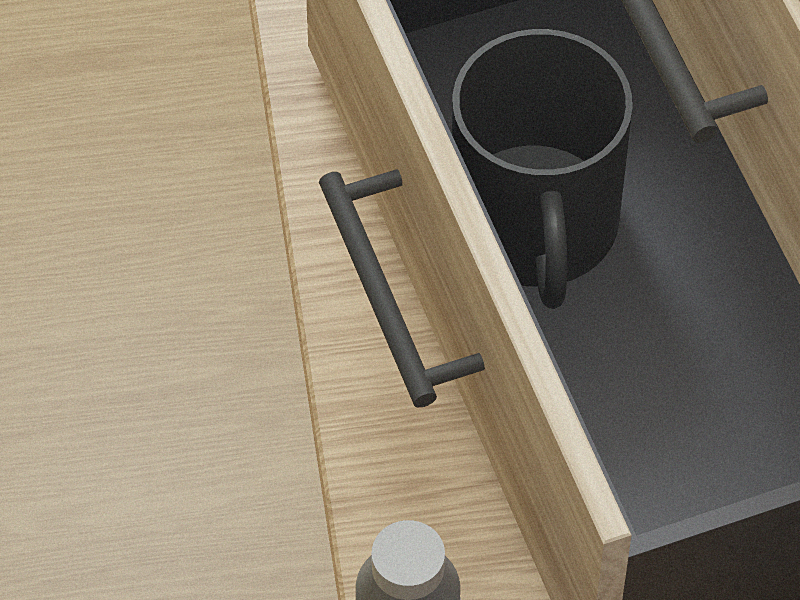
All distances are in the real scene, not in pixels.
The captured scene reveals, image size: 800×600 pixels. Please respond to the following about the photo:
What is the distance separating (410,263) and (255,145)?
1.115m

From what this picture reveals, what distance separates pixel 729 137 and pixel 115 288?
121.3 centimetres

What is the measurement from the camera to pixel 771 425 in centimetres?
136.5

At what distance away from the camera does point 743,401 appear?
54.02 inches

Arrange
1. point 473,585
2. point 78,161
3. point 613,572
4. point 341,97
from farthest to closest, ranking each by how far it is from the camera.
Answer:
1. point 78,161
2. point 341,97
3. point 473,585
4. point 613,572

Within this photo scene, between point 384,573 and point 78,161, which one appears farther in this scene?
point 78,161

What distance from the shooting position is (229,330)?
2.403 m

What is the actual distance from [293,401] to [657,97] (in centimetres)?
94.6

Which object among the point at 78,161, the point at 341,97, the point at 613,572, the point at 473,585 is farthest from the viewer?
the point at 78,161

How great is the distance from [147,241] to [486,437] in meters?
1.132

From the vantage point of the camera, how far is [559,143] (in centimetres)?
143.7

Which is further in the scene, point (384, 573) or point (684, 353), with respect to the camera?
point (684, 353)

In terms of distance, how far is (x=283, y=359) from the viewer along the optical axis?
7.837 ft

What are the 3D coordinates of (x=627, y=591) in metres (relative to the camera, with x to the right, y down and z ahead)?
(0.094, 0.121, 1.241)

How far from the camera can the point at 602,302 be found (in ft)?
4.594

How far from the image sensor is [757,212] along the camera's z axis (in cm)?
142.7

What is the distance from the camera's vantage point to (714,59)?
125.8 cm

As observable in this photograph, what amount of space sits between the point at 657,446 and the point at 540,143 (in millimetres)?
171

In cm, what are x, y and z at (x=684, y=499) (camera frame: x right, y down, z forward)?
(12.8, 9.0, 134.5)

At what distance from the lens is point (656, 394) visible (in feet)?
4.508

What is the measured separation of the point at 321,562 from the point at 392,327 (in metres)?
1.000

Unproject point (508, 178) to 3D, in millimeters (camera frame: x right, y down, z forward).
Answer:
(48, -54, 1334)

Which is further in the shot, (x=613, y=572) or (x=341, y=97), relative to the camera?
(x=341, y=97)
